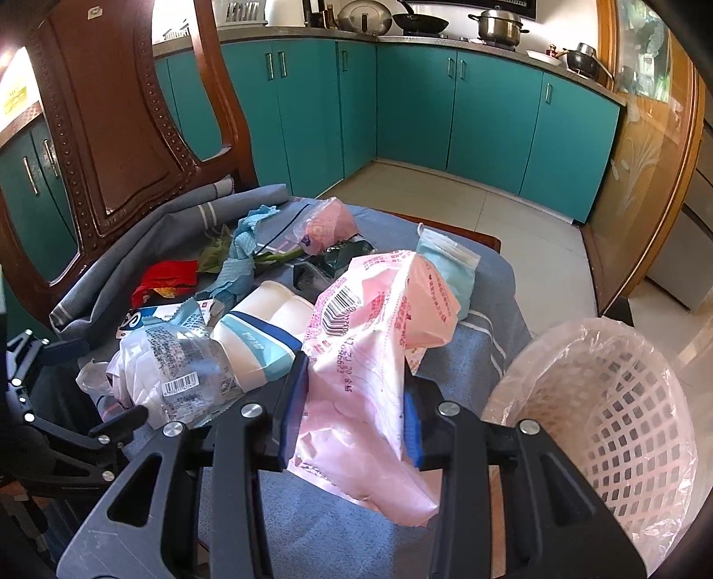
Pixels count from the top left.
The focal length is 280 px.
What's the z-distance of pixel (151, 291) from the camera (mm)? 247
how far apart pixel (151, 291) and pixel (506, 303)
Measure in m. 0.379
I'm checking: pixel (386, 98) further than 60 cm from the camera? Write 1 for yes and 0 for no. 1
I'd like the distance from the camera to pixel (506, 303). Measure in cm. 24.5
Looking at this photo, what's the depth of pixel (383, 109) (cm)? 127.4
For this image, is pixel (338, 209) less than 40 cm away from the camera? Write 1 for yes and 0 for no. 1
